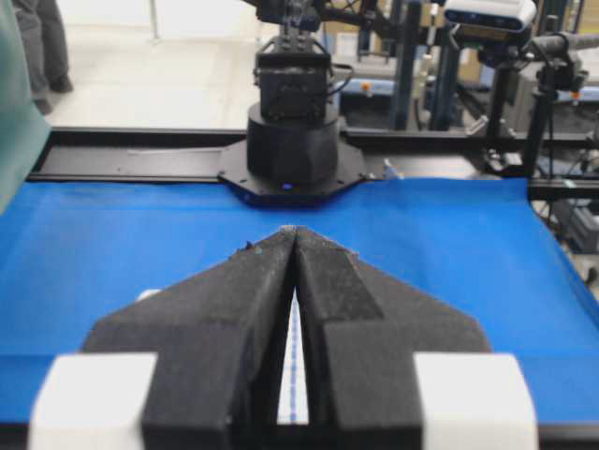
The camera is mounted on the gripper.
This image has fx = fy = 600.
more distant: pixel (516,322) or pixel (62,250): Pixel (62,250).
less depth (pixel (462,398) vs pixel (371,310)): Pixel (462,398).
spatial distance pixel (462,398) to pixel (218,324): 3.8 centimetres.
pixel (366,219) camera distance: 74.9 centimetres.
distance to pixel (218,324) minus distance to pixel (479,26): -66.3 centimetres.
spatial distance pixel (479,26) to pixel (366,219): 28.5 centimetres.
